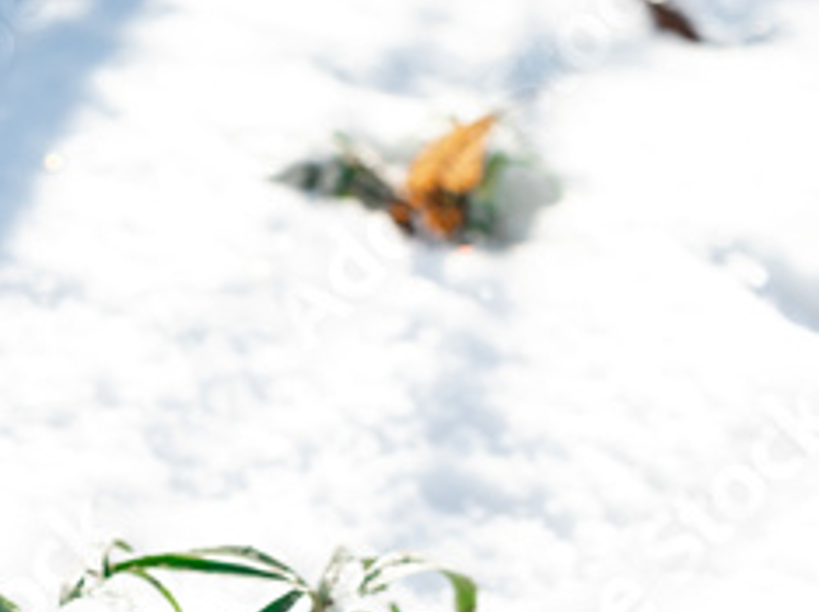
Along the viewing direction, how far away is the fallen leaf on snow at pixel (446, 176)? 1.21 meters
